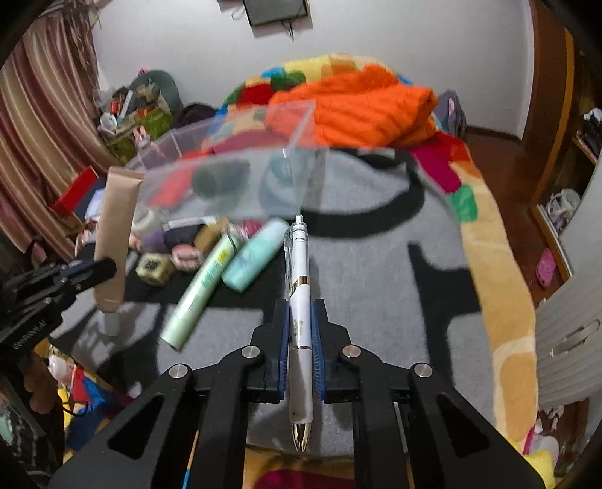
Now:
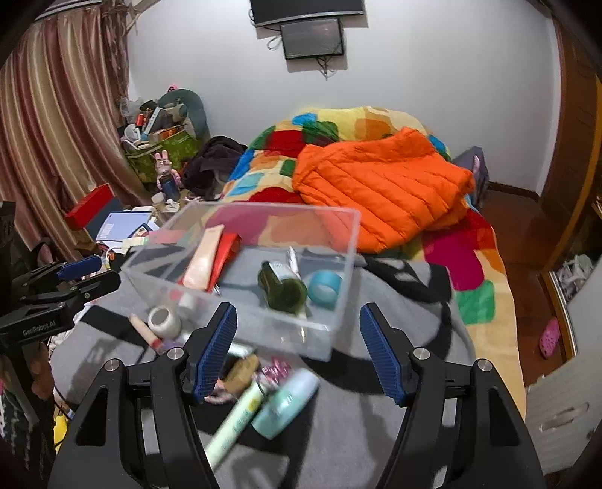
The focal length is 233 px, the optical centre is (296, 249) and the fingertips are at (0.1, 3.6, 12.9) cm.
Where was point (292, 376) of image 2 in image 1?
[263, 229]
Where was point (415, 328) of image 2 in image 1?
[384, 185]
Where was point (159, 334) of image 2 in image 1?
[139, 233]
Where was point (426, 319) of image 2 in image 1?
[395, 180]
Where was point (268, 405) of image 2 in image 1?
[238, 255]
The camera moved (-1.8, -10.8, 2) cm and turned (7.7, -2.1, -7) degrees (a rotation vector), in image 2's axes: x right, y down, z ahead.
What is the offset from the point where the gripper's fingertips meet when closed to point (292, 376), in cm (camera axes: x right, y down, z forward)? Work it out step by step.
Match in image 1: (263, 229)
Lens distortion: too large to triangulate
Estimated depth ≈ 18.8 cm
Right of the camera ≈ -0.3 cm
Down from the camera ≈ 11.5 cm
Offset = (right, down, depth) - fingertips = (-0.3, 11.5, 18.8) - (0.1, 3.6, 12.9) = (-0.4, 7.9, 5.9) cm
Would closing now pinch that exact spot? no
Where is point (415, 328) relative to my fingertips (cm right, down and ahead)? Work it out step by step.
Match in image 1: (384, 185)
Lens distortion: too large to triangulate
Estimated depth ≈ 21.3 cm
Right of the camera ≈ 12.6 cm
Down from the camera ≈ 8.3 cm
Offset = (right, down, depth) - fingertips = (12.6, 8.3, 21.3) - (0.1, 3.6, 12.9) = (12.5, 4.7, 8.4) cm
Would closing now pinch that exact spot? no
